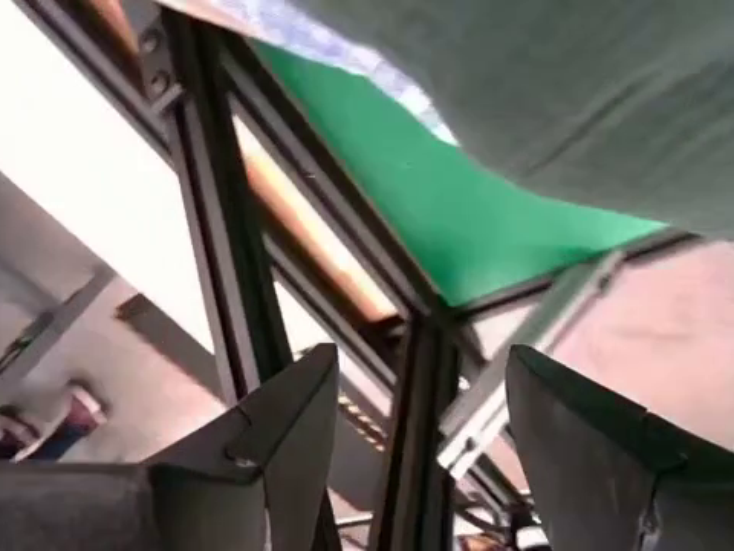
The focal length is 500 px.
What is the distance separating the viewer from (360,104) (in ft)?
0.828

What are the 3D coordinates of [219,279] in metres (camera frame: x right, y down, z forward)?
(-0.054, 0.001, 0.181)

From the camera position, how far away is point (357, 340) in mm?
347

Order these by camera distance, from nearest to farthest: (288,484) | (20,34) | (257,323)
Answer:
(288,484)
(257,323)
(20,34)

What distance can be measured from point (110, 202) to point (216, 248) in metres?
0.171

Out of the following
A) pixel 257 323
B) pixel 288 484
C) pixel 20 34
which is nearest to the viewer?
pixel 288 484

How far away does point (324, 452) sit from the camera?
0.089 meters

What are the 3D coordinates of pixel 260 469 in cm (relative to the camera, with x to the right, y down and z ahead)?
(-1.2, 2.3, 5.7)

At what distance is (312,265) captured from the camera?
1.060 ft

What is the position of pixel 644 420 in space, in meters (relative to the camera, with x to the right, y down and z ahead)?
(0.039, 0.021, 0.070)

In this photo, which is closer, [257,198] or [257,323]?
[257,323]

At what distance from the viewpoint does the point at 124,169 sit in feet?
0.961

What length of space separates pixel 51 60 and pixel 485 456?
1.329ft

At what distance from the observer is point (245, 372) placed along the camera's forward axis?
16.8cm

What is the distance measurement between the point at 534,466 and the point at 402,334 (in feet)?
0.861

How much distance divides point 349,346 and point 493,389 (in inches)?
4.86

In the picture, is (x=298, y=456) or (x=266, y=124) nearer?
(x=298, y=456)

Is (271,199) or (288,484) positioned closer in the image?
(288,484)

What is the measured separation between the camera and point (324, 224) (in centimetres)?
29.8

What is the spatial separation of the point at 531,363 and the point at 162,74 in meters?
0.175

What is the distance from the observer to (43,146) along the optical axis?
29.2 centimetres

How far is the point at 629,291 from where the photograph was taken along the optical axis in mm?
300

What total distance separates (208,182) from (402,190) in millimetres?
123
